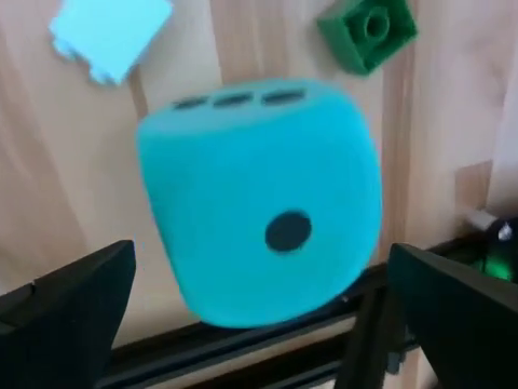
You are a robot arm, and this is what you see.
Question: I need to know whether the cyan die is less than 0.04 meters from the hand's fingertips.
Options: Yes | No
Answer: Yes

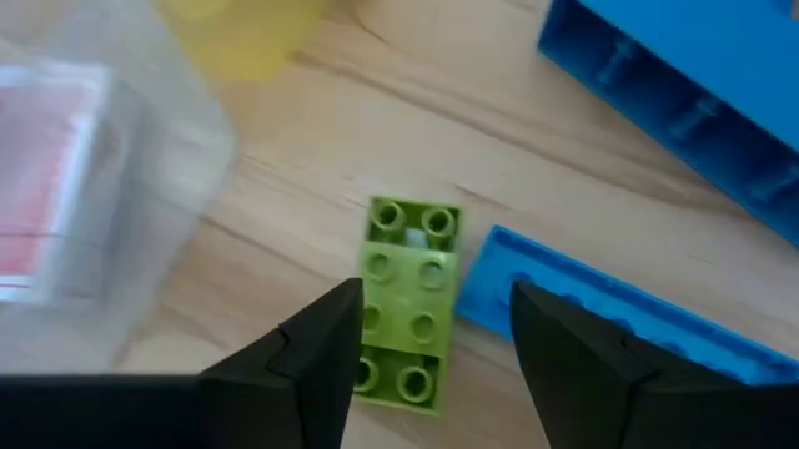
Question: I need to know whether the flat blue plate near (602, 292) is less than 0.04 meters from the hand's fingertips.
Options: Yes | No
Answer: No

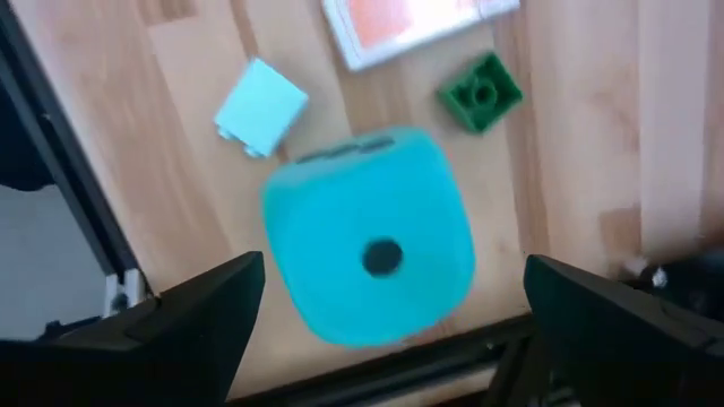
Question: I need to know whether the pink-backed card near (419, 23) is less than 0.2 meters from the hand's fingertips.
Options: No | Yes
Answer: Yes

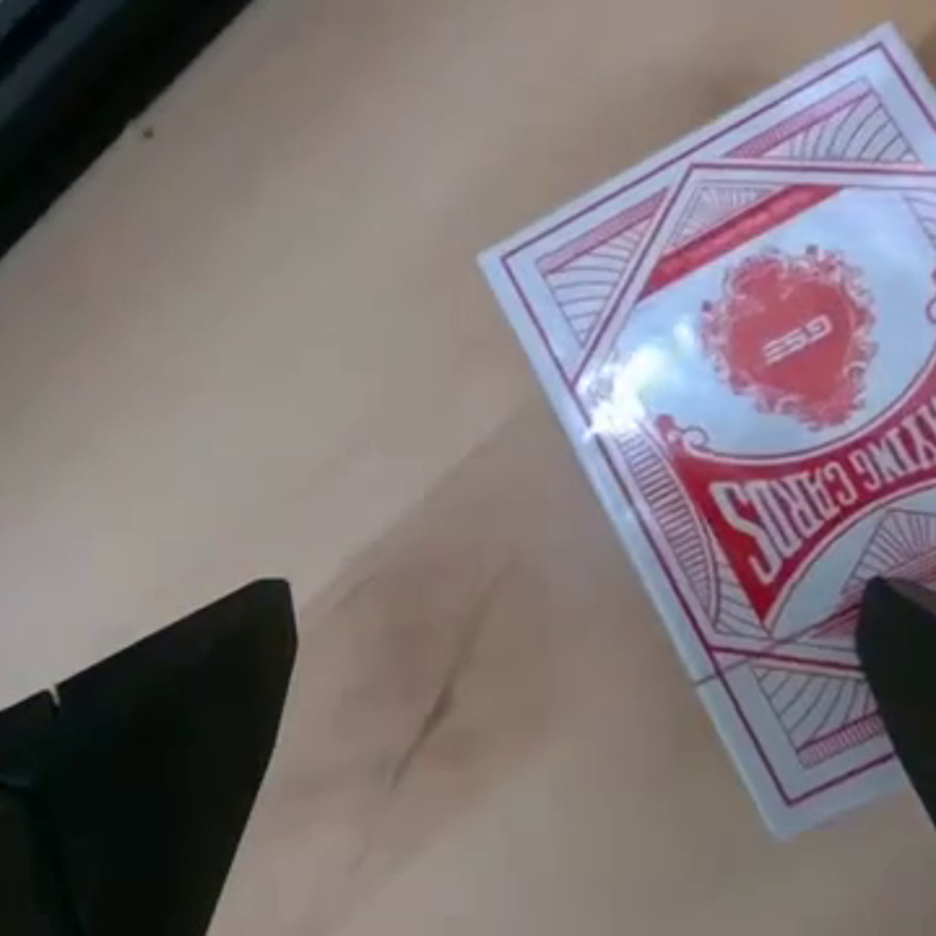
Question: I need to know whether the card is less than 0.03 meters from the hand's fingertips.
Options: Yes | No
Answer: No

